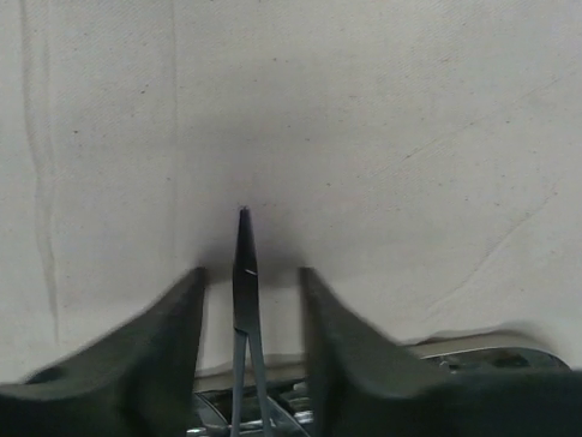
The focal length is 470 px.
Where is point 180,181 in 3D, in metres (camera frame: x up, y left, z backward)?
(0.011, 0.032, -0.135)

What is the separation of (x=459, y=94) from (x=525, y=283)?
0.076 m

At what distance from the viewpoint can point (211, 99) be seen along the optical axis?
0.407ft

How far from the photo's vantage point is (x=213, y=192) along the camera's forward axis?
13.8 cm

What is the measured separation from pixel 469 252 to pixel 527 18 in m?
0.073

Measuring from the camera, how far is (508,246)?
0.156 m

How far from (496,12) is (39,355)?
0.590 ft

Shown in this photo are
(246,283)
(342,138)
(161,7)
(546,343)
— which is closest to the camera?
(161,7)

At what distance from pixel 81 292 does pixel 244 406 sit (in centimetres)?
7.2

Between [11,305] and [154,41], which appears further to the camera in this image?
[11,305]

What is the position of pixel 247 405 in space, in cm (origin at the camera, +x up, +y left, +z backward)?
(-6.9, 1.6, -17.5)

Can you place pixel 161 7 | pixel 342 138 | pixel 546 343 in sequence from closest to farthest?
pixel 161 7 → pixel 342 138 → pixel 546 343

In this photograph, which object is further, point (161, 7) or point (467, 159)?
point (467, 159)

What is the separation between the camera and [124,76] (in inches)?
4.69

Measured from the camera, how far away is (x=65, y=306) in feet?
0.504

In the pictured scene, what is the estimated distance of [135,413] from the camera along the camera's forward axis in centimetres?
7.3

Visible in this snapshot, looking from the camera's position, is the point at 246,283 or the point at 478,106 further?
the point at 246,283

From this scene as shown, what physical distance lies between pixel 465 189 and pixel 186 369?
0.314 ft

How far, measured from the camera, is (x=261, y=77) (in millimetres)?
122

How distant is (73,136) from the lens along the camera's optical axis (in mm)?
126

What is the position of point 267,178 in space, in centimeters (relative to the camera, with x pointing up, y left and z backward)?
(1.2, 0.7, -13.7)

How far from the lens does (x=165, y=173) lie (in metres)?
0.134

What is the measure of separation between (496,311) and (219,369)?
0.333 ft
